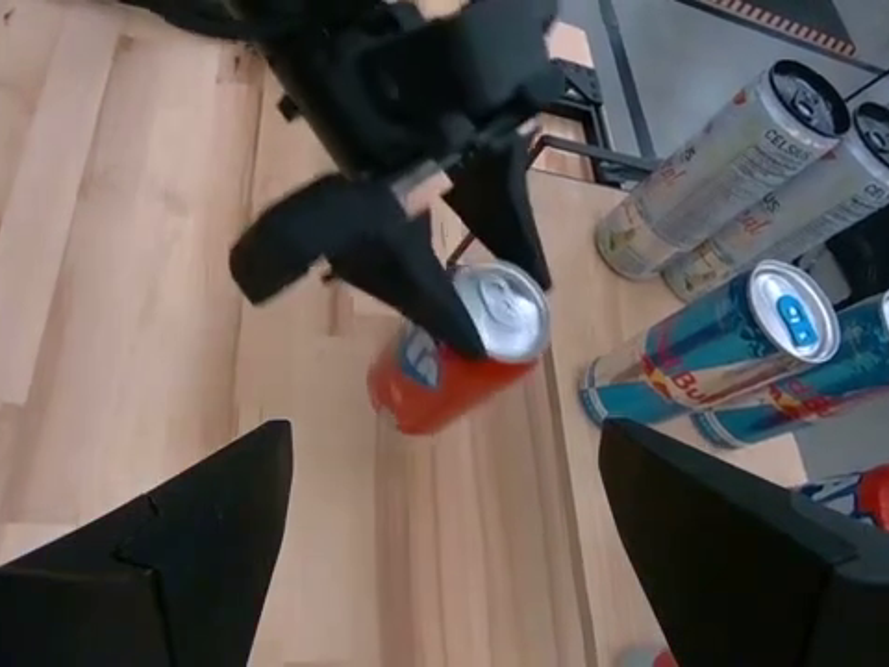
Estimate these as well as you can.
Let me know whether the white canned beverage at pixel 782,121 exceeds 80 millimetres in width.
no
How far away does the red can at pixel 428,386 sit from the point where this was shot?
approx. 31.1 centimetres
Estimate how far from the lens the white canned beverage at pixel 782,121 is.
approx. 31.4 centimetres
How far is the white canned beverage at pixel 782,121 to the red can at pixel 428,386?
approx. 23.4 centimetres
